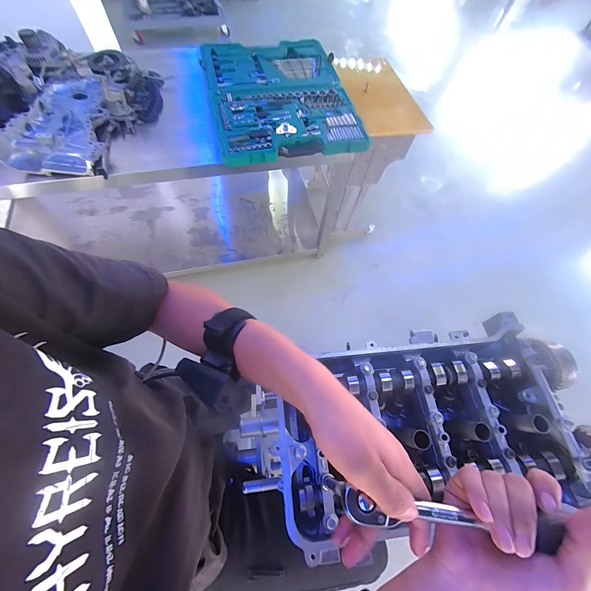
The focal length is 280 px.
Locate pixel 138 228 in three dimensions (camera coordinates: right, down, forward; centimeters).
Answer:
(-89.4, -38.3, 161.4)

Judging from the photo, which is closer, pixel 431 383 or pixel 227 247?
pixel 431 383

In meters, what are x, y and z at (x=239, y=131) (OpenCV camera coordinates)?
(-0.202, -0.590, 1.022)

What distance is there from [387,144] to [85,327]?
53.56 inches

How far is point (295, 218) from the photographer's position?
1.751m

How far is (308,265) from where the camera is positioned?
1643mm

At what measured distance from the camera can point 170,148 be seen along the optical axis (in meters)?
1.034

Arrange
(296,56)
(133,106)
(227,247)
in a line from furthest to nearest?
(227,247) > (296,56) > (133,106)

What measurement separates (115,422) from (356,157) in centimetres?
135.4

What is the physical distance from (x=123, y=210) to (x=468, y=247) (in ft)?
7.447

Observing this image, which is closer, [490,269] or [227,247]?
[227,247]

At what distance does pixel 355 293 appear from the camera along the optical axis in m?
1.603

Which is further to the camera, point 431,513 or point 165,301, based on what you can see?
point 165,301

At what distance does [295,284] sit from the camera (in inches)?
64.12

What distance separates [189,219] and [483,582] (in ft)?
5.895

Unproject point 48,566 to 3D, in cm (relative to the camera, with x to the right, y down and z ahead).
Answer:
(-14.0, 15.4, 16.1)

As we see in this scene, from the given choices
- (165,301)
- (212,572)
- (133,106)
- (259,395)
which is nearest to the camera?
(165,301)

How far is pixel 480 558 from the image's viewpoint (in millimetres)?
217

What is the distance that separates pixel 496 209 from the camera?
2092mm

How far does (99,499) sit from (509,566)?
304 mm

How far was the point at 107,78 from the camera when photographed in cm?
100.0

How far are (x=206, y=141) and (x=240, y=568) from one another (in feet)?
3.930

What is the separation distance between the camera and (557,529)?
216mm
